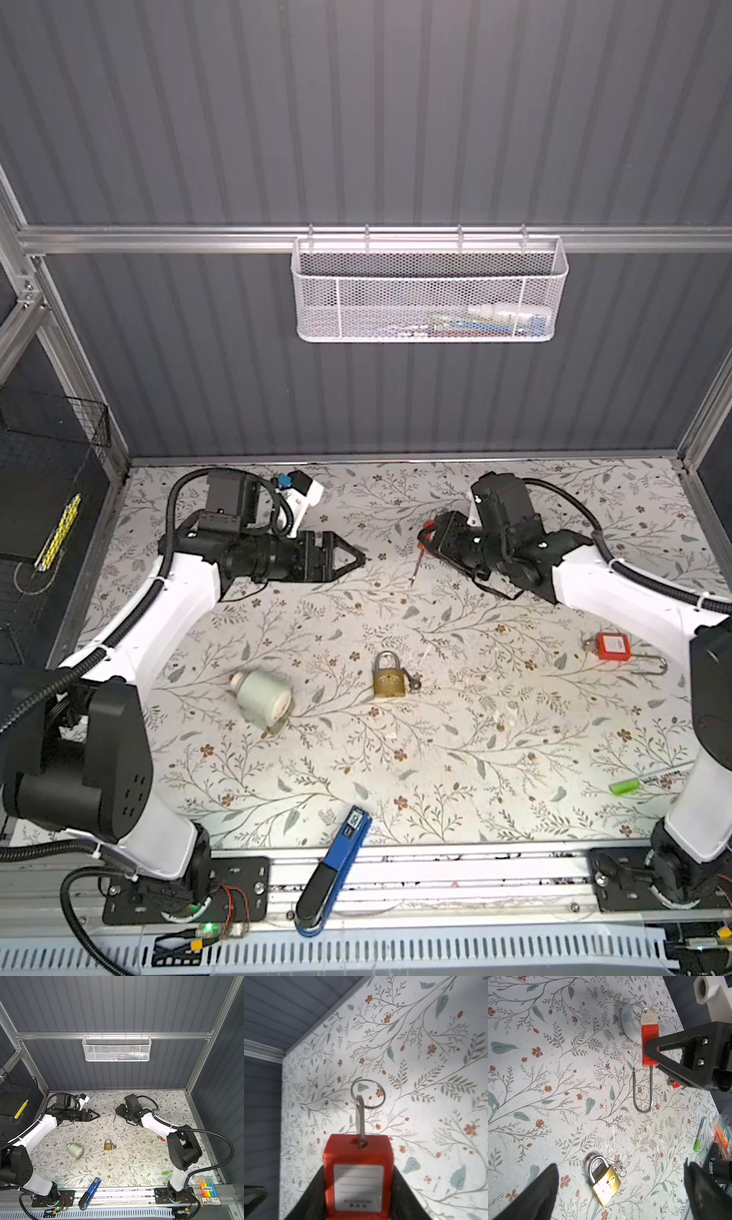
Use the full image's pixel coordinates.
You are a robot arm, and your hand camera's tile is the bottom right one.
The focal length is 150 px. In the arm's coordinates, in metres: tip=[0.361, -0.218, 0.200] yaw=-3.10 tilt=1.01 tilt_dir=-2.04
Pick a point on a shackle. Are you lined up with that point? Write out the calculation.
Shackle: pixel (651, 1086)
Where the gripper would land, going straight down: (545, 1157)
Offset right in the picture ≈ 0.241 m
Offset up in the picture ≈ 0.156 m
Picture right, in the arm's axes = (cos(yaw), sin(yaw)) = (cos(-3.10), sin(-3.10)) = (-0.999, -0.042)
Picture up, in the arm's axes = (-sin(yaw), cos(yaw)) = (0.042, -0.999)
Move = offset right × picture right + offset up × picture up = 0.241 × (-0.999, -0.042) + 0.156 × (0.042, -0.999) = (-0.234, -0.166) m
New position = tip + move = (0.361, -0.218) + (-0.234, -0.166) = (0.127, -0.384) m
Distance to move = √((-0.234)² + (-0.166)²) = 0.287 m
Lined up (within 0.02 m)? 0.287 ≥ 0.02, so no
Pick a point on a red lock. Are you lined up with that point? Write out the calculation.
Red lock: pixel (650, 1034)
Where the gripper would land, going straight down: (545, 1157)
Offset right in the picture ≈ 0.057 m
Offset up in the picture ≈ 0.132 m
Picture right, in the arm's axes = (cos(yaw), sin(yaw)) = (cos(-3.10), sin(-3.10)) = (-0.999, -0.042)
Picture up, in the arm's axes = (-sin(yaw), cos(yaw)) = (0.042, -0.999)
Move = offset right × picture right + offset up × picture up = 0.057 × (-0.999, -0.042) + 0.132 × (0.042, -0.999) = (-0.051, -0.134) m
New position = tip + move = (0.361, -0.218) + (-0.051, -0.134) = (0.310, -0.352) m
Distance to move = √((-0.051)² + (-0.134)²) = 0.143 m
Lined up (within 0.02 m)? 0.143 ≥ 0.02, so no
